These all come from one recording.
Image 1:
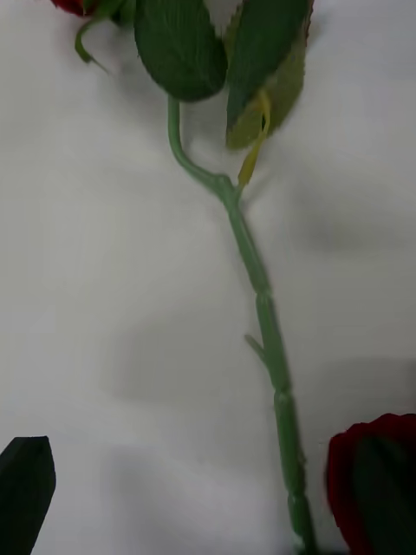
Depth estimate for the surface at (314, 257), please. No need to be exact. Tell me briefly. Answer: Estimated at 118 mm.
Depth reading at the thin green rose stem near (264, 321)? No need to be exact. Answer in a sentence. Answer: I'd say 120 mm.
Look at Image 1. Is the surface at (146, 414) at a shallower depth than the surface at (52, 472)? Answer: No
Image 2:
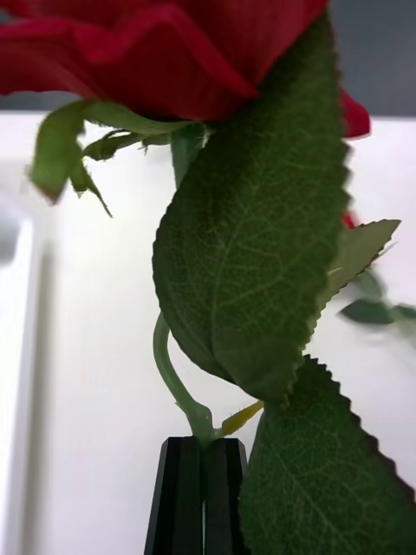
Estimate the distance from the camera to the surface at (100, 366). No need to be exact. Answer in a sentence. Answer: The depth is 318 mm.
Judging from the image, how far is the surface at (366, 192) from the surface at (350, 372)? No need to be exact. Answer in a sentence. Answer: My estimate is 242 mm.
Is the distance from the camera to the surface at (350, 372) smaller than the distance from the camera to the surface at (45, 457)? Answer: No
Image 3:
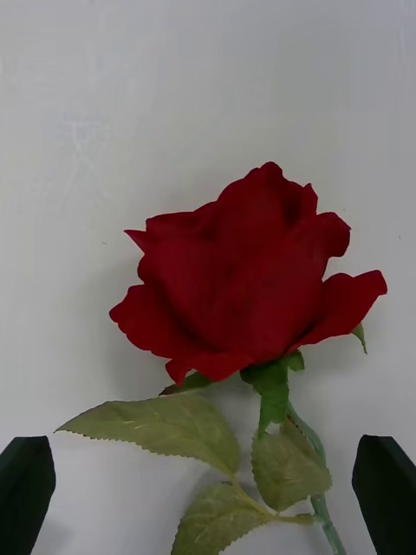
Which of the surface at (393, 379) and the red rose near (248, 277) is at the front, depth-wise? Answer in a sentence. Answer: That's the red rose near (248, 277).
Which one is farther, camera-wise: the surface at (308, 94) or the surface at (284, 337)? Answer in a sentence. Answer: The surface at (308, 94) sits farther back.
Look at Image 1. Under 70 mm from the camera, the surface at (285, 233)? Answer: No
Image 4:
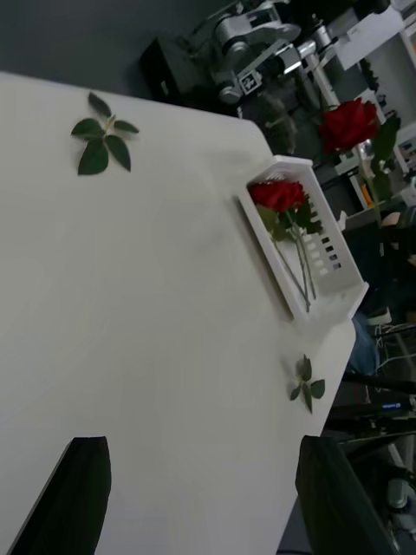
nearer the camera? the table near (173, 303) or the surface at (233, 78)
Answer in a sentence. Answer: It looks like the table near (173, 303) is nearer.
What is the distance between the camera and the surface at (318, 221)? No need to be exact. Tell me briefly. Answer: Maybe 889 mm.
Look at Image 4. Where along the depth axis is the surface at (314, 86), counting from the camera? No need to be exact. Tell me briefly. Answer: Roughly 3191 mm.
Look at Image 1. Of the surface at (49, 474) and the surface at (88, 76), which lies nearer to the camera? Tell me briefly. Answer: The surface at (49, 474), it seems.
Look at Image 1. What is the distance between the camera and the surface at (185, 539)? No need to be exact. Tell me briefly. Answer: About 122 mm from the camera.
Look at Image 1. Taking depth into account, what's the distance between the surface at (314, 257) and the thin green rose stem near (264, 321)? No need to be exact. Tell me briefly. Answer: Roughly 28 mm.
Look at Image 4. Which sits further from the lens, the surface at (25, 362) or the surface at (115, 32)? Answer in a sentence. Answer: The surface at (115, 32) is farther.
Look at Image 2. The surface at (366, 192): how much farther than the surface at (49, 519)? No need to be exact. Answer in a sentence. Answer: The surface at (366, 192) is farther by 183 mm.
